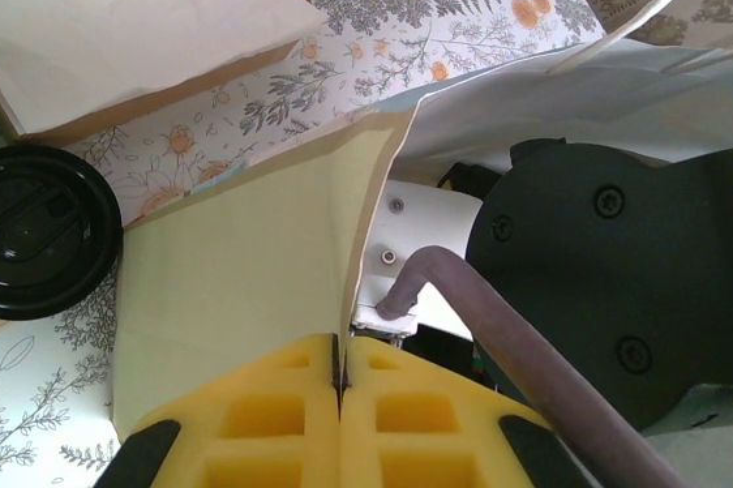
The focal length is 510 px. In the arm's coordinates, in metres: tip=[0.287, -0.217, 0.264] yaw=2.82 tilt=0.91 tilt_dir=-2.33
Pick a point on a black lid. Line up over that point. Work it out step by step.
Black lid: at (25, 223)
Going straight down, the gripper lands at: (139, 361)
Gap right in the image ~ -0.070 m
Gap up in the image ~ 0.071 m
Image right, in the arm's axes = (cos(yaw), sin(yaw)) = (cos(2.82), sin(2.82)) = (-0.949, 0.316)
Image up, in the arm's axes = (-sin(yaw), cos(yaw)) = (-0.316, -0.949)
Move = gap right * image right + gap up * image up = -0.070 * (-0.949, 0.316) + 0.071 * (-0.316, -0.949) = (0.044, -0.089) m
Goal = tip + move = (0.287, -0.217) + (0.044, -0.089) = (0.331, -0.306) m
Distance to move = sqrt(0.044**2 + (-0.089)**2) = 0.099 m
Lined up already (within 0.02 m)? 0.099 >= 0.02, so no
